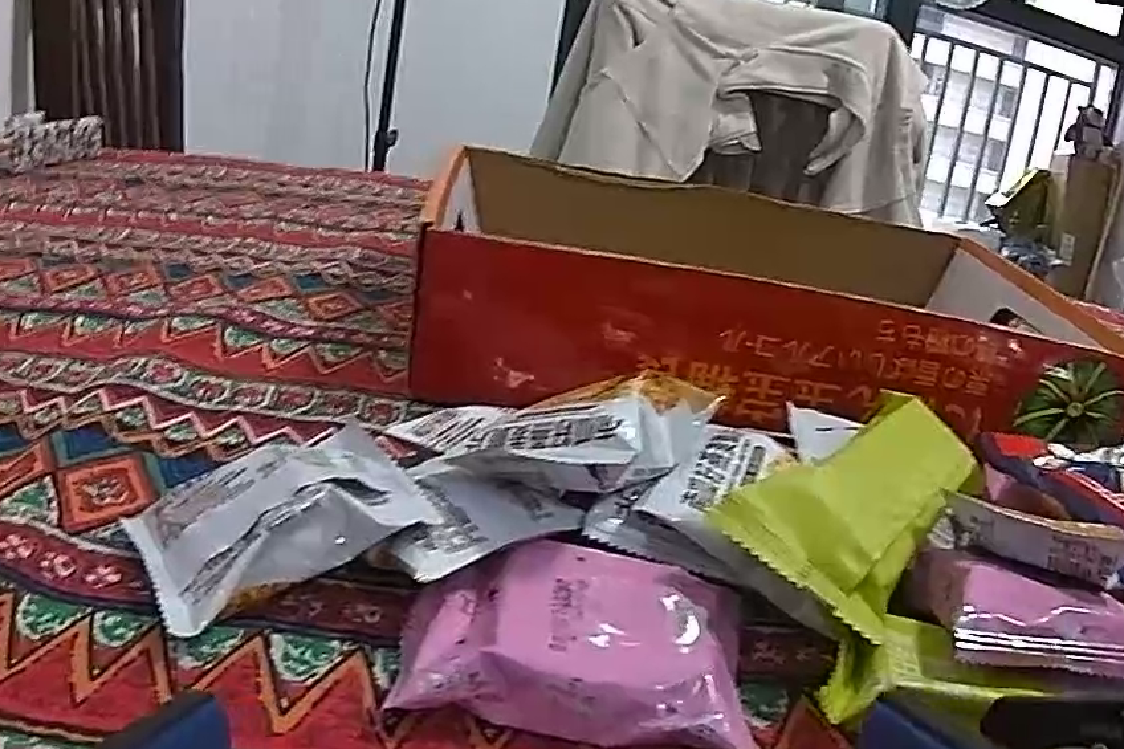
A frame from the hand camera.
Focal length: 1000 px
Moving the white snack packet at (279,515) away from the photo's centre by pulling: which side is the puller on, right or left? Left.
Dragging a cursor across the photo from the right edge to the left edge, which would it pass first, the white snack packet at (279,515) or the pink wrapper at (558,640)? The pink wrapper.
